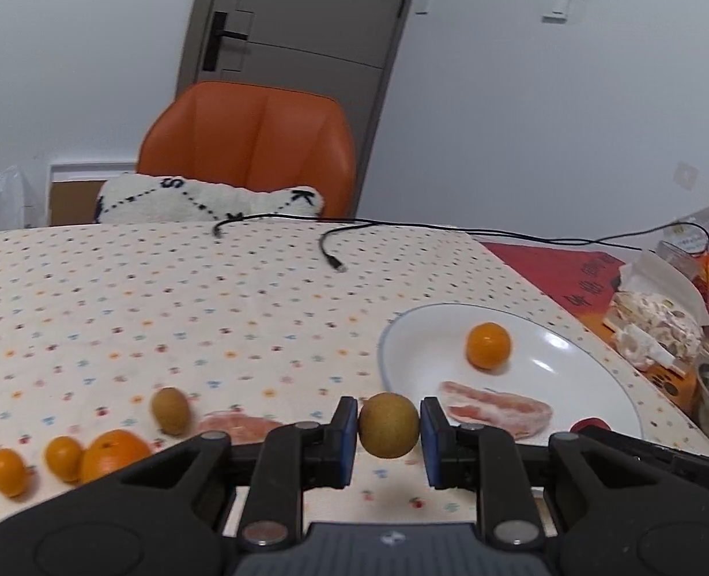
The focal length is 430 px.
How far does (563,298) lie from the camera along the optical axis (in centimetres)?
54.8

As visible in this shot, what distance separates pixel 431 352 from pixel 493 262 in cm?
31.5

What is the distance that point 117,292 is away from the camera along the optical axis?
13.33 inches

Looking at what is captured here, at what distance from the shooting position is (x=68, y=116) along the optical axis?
48.84 inches

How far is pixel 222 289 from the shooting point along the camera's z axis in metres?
0.380

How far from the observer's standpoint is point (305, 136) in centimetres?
88.5

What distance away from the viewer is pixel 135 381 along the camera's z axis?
25.4cm

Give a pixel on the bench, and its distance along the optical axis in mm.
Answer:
(251, 136), 897 mm

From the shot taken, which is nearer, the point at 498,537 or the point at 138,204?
the point at 498,537

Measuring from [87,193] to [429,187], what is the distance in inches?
49.88

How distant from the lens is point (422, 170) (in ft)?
5.053

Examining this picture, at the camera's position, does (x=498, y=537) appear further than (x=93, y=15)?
No

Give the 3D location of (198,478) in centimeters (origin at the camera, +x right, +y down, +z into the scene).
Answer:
(-3.2, 3.7, 7.6)

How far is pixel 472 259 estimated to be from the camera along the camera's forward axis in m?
0.594

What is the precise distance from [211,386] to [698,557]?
0.275m

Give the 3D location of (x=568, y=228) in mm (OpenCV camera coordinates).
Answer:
(546, -159, 1004)

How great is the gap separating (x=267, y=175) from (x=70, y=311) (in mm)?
668

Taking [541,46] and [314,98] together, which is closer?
[314,98]
